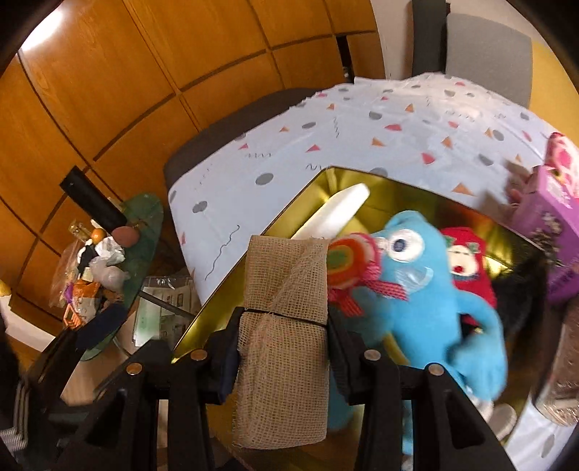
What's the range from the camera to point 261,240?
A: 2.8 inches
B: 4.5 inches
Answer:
B
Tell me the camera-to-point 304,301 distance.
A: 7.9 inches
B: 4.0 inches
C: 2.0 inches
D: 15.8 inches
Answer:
B
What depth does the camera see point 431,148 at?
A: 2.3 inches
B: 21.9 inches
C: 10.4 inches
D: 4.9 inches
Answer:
C
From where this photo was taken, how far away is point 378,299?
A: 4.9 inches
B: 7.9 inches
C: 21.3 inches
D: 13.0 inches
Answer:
A
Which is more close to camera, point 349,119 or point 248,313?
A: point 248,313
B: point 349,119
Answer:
A
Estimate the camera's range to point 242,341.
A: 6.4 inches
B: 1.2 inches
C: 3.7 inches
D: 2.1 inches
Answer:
C
